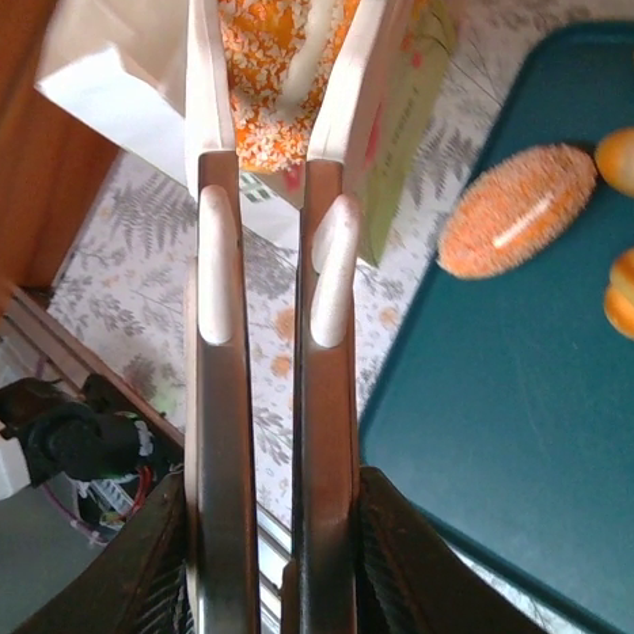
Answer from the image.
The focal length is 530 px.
If the camera had to face the crumb-coated orange oval toy roll at pixel (530, 197) squarely, which way would it rotate, right or left? right
If a robot used the crumb-coated orange oval toy roll at pixel (530, 197)'s position as its estimate of where the crumbed orange roll at pixel (285, 34) is, which way would that estimate be off in the image, right or left? right
If a ripple spread out evenly in all directions from the camera, which object would it pass first, the crumb-coated orange oval toy roll at pixel (530, 197) or the crumbed orange roll at pixel (285, 34)? the crumbed orange roll
